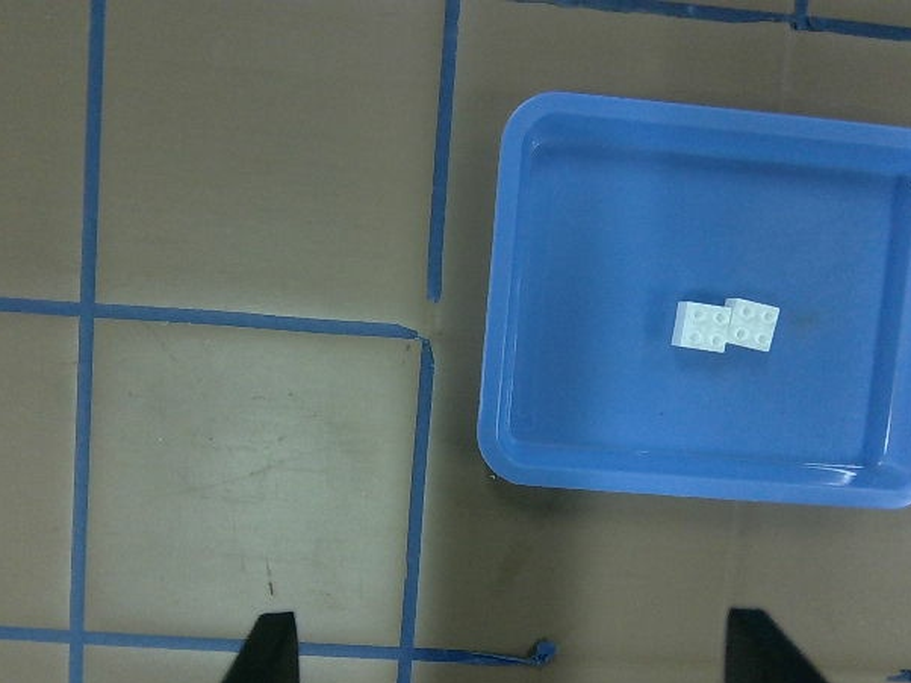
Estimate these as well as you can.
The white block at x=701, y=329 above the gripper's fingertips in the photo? Yes.
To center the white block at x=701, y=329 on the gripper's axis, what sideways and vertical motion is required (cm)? 15.4 cm right, then 4.5 cm up.
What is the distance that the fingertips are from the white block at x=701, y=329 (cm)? 37.8 cm.
